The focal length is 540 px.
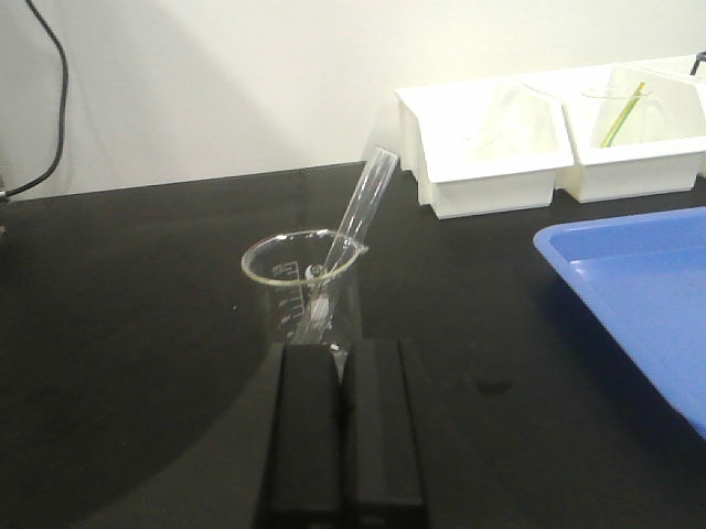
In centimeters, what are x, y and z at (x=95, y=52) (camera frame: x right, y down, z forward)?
(-35.3, -27.2, 76.9)

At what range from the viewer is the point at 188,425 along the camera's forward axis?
0.368 m

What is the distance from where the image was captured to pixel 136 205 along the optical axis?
77.4cm

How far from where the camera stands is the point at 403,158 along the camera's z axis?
0.791 m

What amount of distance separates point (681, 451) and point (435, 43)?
636mm

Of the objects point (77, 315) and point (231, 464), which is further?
point (77, 315)

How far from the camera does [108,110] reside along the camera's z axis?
0.803 m

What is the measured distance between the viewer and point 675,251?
1.626 feet

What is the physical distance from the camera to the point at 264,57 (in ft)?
2.583

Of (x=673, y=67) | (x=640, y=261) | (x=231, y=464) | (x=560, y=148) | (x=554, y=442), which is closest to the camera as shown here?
(x=231, y=464)

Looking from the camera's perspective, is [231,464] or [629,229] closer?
[231,464]

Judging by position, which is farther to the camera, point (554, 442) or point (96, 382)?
point (96, 382)

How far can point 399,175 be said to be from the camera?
30.31 inches

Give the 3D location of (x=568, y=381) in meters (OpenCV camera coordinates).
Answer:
(0.150, 0.092, 0.369)

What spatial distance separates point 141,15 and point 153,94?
0.347ft

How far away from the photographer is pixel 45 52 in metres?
0.764

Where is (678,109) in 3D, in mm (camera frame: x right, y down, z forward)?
(377, -153, 621)

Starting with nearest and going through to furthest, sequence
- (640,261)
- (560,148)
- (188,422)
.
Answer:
(188,422)
(640,261)
(560,148)

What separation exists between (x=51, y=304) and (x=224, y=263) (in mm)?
170

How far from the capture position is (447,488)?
7.2cm

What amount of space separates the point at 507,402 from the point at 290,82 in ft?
1.946

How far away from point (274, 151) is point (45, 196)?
1.185ft

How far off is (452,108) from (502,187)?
21.2 centimetres
